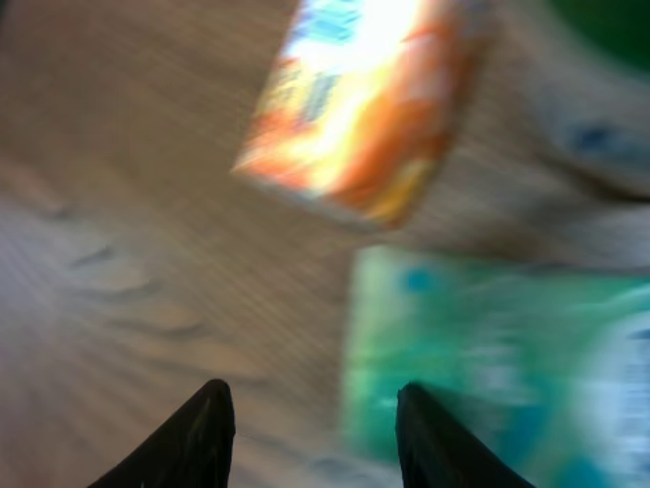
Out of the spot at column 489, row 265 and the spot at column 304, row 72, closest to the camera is the spot at column 304, row 72.
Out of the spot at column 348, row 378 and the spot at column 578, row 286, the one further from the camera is the spot at column 348, row 378.
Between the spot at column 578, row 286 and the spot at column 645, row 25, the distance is 6.9 cm.
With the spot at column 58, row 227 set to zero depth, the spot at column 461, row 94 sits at -7.6 cm.
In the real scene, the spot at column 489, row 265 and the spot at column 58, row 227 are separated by 19.3 cm, point to point.
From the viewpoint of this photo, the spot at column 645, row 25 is 11.2 cm away.
